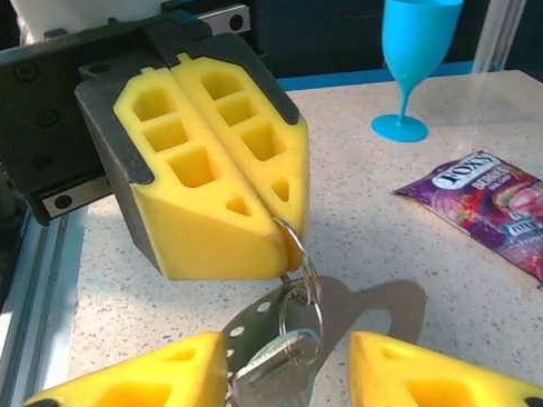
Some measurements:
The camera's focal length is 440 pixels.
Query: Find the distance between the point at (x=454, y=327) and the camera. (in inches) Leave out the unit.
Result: 13.0
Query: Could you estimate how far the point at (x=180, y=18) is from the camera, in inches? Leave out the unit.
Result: 5.4
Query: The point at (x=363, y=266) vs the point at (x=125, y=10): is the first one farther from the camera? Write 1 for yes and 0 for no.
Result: 1
